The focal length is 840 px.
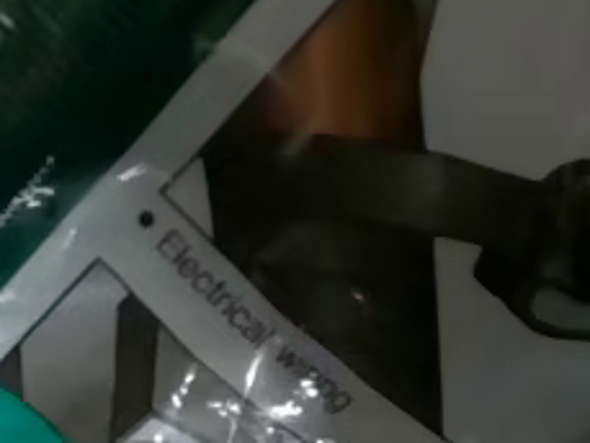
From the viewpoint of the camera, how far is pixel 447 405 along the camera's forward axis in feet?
0.281

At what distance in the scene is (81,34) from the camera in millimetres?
72

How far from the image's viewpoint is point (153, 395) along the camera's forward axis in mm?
85

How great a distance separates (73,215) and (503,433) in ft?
0.160

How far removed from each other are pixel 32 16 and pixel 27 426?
43 millimetres

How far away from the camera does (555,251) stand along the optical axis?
8.0 cm

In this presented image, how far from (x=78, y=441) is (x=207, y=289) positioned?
0.023 metres

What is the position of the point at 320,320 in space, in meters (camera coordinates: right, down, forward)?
(0.002, 0.010, 0.081)

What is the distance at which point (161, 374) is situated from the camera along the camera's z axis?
84mm

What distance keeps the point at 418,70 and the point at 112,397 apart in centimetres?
4.4

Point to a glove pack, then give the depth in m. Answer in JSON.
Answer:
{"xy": [434, 130], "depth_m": 0.075}

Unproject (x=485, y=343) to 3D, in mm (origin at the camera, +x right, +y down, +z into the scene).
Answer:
(18, 12, 83)

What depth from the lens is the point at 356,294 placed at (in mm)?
81

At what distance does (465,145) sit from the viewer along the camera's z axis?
76 millimetres

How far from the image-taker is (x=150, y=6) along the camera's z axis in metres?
0.071
